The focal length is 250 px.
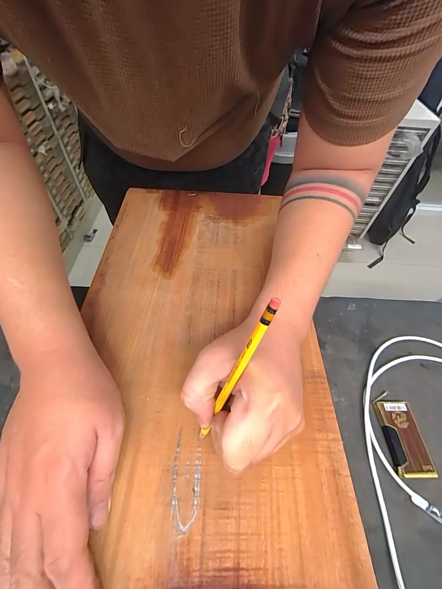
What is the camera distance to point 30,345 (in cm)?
21.3

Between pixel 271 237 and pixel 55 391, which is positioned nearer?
pixel 55 391

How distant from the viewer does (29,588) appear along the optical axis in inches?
5.96

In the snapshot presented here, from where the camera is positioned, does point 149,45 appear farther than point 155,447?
No

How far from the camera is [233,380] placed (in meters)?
0.191

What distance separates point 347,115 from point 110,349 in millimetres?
337

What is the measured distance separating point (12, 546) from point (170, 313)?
0.215 meters

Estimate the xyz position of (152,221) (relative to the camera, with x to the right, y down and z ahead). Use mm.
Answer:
(-112, -121, 410)

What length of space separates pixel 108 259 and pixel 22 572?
0.990 ft

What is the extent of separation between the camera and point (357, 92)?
219mm

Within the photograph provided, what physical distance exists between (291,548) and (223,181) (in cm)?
53.7

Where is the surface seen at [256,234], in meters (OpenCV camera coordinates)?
(0.057, -0.097, 0.406)

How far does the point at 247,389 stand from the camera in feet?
0.584

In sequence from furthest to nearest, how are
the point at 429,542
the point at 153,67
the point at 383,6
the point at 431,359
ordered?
1. the point at 431,359
2. the point at 429,542
3. the point at 153,67
4. the point at 383,6

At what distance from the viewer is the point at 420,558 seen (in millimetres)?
220

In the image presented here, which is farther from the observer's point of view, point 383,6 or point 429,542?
point 429,542

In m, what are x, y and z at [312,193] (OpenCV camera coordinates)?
(0.109, -0.122, 0.300)

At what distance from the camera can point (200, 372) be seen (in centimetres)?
20.1

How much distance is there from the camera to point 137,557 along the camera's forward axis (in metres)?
0.185

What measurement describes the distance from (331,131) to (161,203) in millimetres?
282

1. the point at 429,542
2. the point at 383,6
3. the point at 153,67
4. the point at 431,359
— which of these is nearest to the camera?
the point at 383,6

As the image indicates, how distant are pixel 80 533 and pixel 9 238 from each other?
9.48 inches

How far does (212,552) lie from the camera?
0.190m
